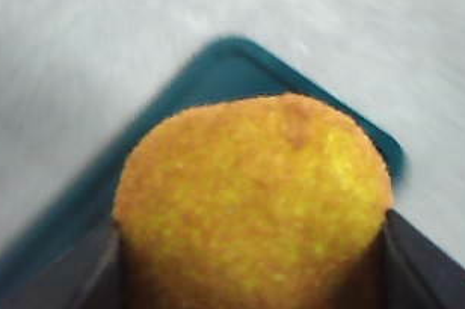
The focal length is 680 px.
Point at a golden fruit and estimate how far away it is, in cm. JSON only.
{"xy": [254, 205], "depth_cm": 10.5}
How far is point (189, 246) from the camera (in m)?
0.10
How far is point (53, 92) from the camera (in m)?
0.46
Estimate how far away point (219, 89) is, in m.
0.47
